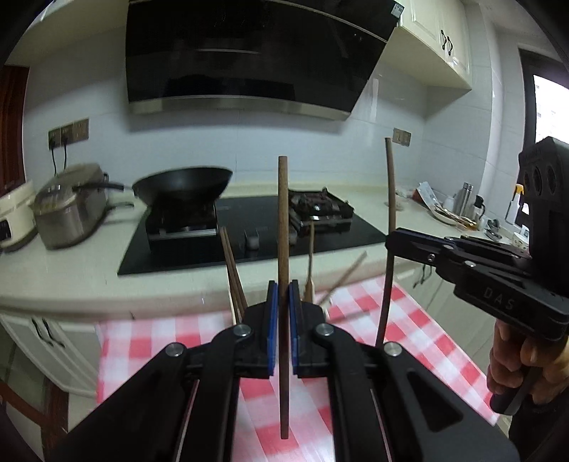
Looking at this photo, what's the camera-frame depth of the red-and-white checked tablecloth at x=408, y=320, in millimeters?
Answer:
Somewhere near 482 millimeters.
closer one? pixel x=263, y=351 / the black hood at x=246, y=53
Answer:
Pixel x=263, y=351, I think.
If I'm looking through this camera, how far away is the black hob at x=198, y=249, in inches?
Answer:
About 20.7 inches from the camera.
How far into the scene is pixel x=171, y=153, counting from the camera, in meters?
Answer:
I'd say 0.771 meters.
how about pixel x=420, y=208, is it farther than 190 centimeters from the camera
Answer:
no
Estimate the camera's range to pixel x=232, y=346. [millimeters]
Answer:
Roughly 72 millimeters from the viewpoint.
